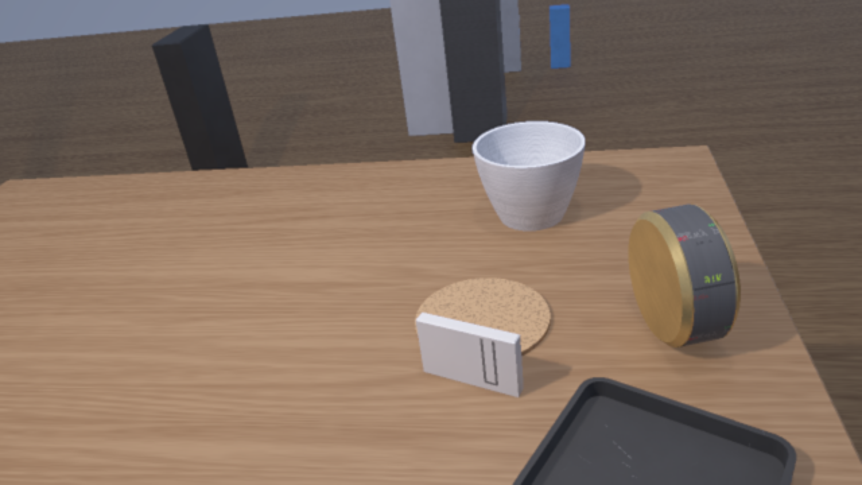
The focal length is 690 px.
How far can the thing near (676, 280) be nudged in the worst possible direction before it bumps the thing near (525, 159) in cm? 10 cm
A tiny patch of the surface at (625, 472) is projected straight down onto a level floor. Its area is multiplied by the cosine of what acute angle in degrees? 0°
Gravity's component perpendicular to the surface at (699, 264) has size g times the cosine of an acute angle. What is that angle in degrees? 47°
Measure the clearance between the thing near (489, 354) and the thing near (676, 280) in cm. 9 cm
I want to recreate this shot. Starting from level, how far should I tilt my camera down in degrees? 31°
